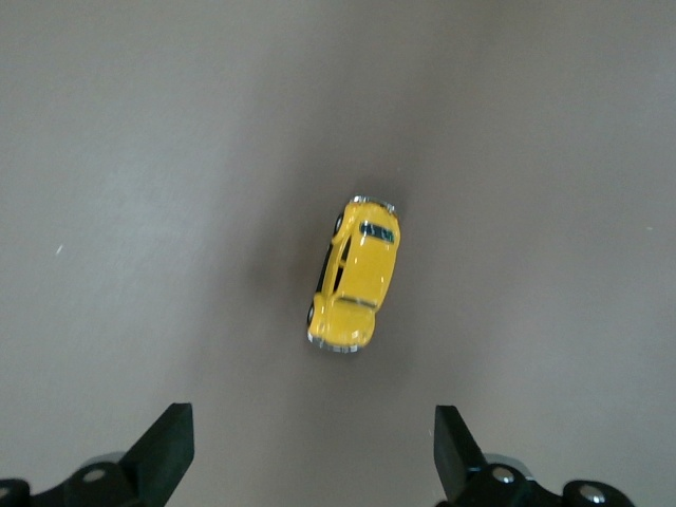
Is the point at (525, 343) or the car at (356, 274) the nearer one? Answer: The car at (356, 274) is closer.
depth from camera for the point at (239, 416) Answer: Roughly 29.7 cm.
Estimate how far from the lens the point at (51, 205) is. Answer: It's roughly 24.9 cm from the lens.
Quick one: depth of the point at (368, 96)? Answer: It's about 29.5 cm away.
